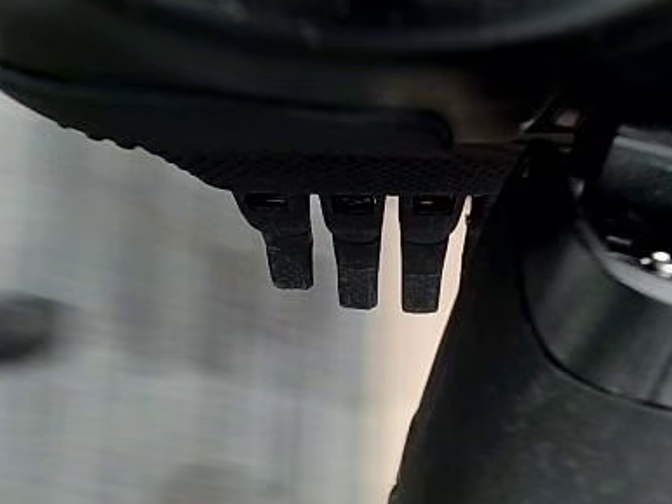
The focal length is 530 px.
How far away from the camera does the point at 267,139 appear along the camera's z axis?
0.066 meters

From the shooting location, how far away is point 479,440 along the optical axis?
6.6 cm

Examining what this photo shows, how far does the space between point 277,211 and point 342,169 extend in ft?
0.173

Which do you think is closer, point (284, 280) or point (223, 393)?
point (284, 280)

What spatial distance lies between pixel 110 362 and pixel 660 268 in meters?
0.578

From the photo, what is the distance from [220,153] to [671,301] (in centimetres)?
6.2

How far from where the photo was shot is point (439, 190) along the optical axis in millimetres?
84

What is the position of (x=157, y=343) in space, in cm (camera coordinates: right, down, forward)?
(-18.5, 9.7, 57.6)

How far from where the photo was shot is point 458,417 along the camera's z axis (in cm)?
6.8

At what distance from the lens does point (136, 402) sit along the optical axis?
565 mm

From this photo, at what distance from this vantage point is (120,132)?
0.067 m

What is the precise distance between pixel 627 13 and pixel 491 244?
0.095ft

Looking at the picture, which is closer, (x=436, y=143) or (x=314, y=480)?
(x=436, y=143)

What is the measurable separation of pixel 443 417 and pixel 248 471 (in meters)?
0.586

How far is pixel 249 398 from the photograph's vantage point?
606mm

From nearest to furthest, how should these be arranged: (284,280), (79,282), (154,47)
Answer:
(154,47), (284,280), (79,282)

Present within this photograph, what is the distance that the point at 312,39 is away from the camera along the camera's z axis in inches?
1.99

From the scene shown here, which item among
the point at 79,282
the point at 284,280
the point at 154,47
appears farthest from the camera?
the point at 79,282

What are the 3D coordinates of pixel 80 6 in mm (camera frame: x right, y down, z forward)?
(-22, -22, 51)

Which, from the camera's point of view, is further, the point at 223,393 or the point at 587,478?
the point at 223,393

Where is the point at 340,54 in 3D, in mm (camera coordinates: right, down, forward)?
(1, -18, 51)

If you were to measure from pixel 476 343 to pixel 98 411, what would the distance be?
0.568 meters

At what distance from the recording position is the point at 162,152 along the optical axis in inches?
2.84
